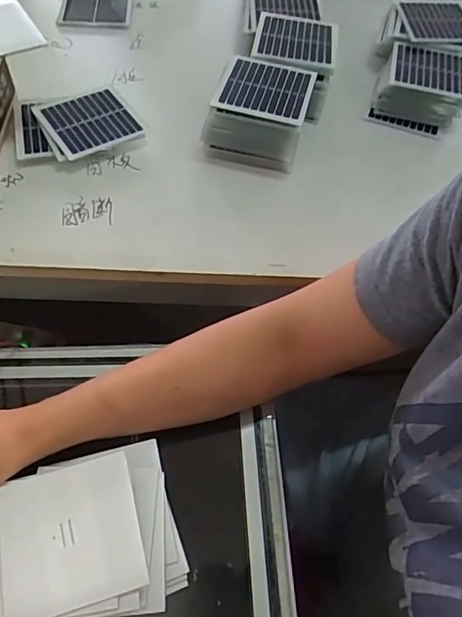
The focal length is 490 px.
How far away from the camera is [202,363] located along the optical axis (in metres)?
0.375

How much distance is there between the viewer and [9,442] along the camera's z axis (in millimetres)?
340

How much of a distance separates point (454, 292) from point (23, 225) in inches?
14.05

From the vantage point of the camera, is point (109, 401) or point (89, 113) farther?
point (89, 113)

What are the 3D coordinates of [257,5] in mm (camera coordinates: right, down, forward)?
(32, -364, 594)

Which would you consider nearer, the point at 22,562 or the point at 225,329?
the point at 22,562

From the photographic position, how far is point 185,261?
559 millimetres

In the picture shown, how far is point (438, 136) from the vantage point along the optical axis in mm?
544

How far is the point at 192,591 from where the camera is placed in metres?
0.680

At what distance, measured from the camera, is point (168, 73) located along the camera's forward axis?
0.623 meters

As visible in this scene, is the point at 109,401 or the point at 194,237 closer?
the point at 109,401

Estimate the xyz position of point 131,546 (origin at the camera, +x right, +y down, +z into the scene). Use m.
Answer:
(-0.066, 0.158, 0.325)

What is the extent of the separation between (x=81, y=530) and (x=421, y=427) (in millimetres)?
230

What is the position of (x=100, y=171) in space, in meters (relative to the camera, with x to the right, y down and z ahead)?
(-0.128, -0.134, 0.486)

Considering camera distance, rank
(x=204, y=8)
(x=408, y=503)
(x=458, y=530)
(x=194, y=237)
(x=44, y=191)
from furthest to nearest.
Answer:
(x=204, y=8)
(x=194, y=237)
(x=44, y=191)
(x=408, y=503)
(x=458, y=530)

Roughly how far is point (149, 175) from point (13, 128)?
0.463ft

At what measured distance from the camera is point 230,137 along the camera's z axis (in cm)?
48.8

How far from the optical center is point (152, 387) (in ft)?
1.194

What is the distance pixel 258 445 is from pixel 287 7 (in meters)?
0.527

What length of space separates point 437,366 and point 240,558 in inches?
21.54

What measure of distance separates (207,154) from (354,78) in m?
0.200

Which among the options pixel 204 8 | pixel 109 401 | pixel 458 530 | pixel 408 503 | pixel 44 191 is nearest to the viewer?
pixel 458 530

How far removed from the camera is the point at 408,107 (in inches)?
22.02
